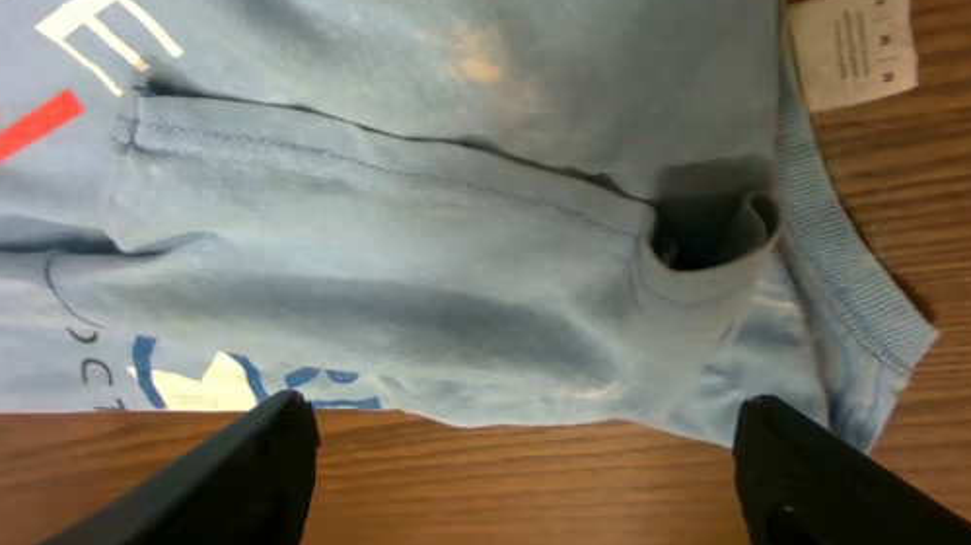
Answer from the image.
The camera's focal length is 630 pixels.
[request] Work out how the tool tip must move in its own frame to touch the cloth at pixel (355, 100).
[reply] 4.0 cm left; 3.0 cm up; 7.3 cm forward.
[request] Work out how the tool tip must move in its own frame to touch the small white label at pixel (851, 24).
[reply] 6.9 cm right; 4.9 cm up; 6.4 cm forward.
